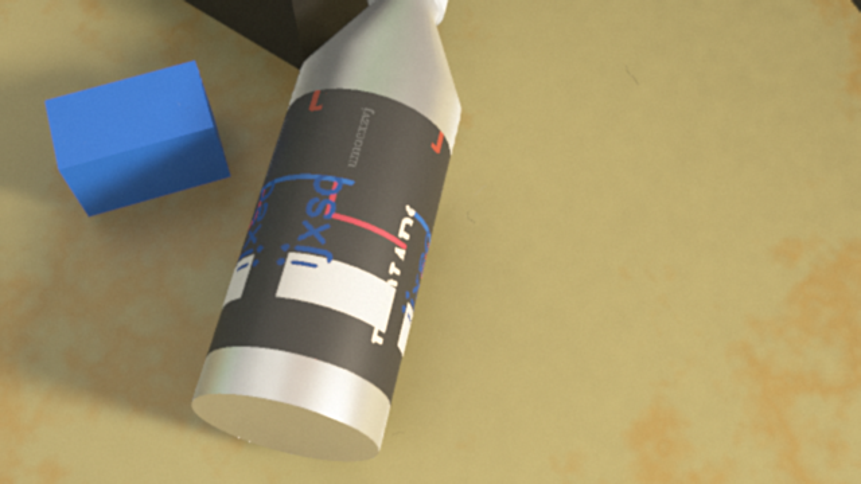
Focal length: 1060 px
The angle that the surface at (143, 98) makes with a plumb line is 90 degrees.
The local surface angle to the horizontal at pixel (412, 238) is 61 degrees.
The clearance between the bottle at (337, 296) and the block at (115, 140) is 0.9 inches.
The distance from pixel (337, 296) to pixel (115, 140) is 4.4 inches.
